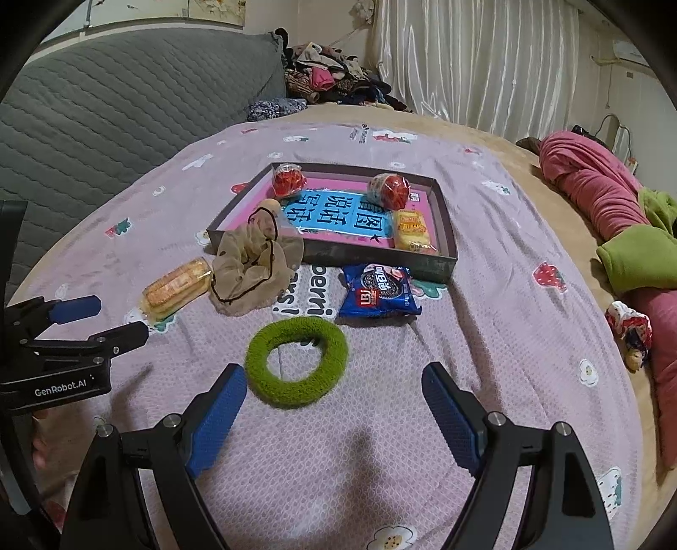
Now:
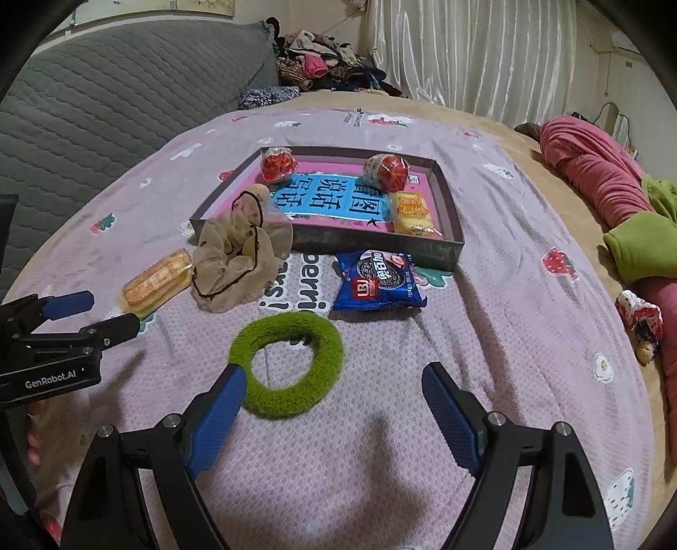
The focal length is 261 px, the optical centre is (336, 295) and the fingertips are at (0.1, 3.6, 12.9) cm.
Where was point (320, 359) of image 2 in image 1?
[328, 356]
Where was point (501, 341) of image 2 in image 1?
[487, 346]
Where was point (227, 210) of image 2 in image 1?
[243, 224]
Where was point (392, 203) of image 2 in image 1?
[394, 220]
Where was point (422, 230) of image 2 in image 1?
[420, 246]
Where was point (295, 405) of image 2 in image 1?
[307, 395]
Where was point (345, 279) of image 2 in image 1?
[350, 289]
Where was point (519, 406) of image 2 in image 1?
[503, 403]
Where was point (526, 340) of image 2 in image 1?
[512, 346]
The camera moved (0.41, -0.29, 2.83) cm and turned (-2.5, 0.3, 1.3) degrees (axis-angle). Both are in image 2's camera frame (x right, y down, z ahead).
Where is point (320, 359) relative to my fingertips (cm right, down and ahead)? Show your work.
In image 1: (328, 356)
Lens distortion: too large to triangulate
Depth ≈ 15.9 cm
Right of the camera = (x − centre x) × depth / focal length = (320 − 336) × 15.9 / 261 = -1.0 cm
Down from the camera = (y − centre y) × depth / focal length = (359 − 295) × 15.9 / 261 = 3.9 cm
Offset = (right, down, depth) − fingertips = (-1.0, 3.9, 15.9) − (0.1, 3.6, 12.9) = (-1.1, 0.3, 3.0) cm
Between the fingers? no
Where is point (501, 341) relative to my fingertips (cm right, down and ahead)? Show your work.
In image 1: (487, 346)
Lens distortion: too large to triangulate
Depth ≈ 16.7 cm
Right of the camera ≈ 12.6 cm
Down from the camera ≈ 3.5 cm
Offset = (right, down, depth) − fingertips = (12.6, 3.5, 16.7) − (0.1, 3.6, 12.9) = (12.5, -0.1, 3.8) cm
Between the fingers? no
